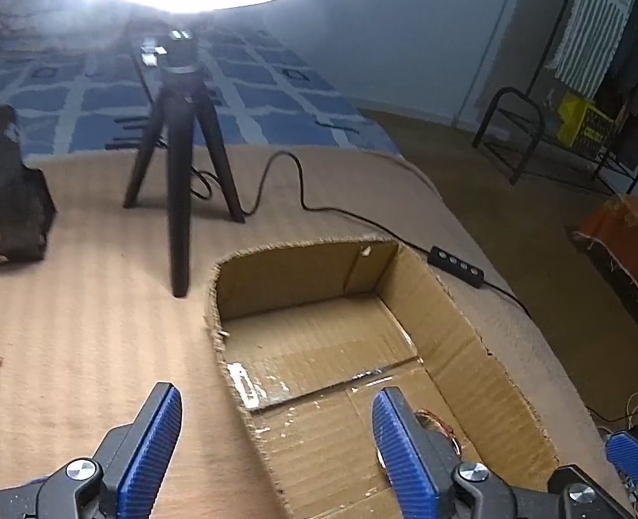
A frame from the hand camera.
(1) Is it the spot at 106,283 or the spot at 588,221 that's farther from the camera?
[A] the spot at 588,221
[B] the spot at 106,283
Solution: A
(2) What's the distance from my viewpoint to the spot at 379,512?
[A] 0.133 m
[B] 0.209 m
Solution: B
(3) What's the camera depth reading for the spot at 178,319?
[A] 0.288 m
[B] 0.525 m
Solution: A
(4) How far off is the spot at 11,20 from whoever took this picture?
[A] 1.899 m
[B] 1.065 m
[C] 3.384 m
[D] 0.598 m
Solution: D
